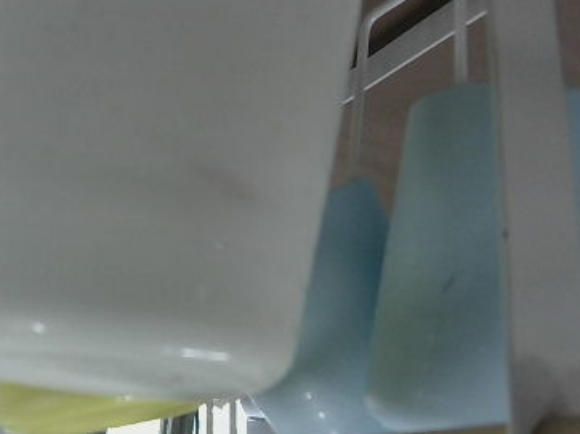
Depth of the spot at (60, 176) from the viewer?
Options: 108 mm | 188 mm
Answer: 108 mm
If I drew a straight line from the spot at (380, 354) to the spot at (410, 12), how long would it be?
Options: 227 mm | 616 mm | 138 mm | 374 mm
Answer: 138 mm
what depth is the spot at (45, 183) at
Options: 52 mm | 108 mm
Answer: 108 mm
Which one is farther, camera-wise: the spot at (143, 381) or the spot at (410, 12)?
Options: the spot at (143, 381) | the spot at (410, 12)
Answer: the spot at (410, 12)
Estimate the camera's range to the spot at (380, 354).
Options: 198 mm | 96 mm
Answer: 198 mm
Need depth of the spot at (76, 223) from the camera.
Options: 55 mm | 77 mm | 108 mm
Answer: 108 mm
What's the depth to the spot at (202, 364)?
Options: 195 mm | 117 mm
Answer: 117 mm
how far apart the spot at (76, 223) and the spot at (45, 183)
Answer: 8 mm.
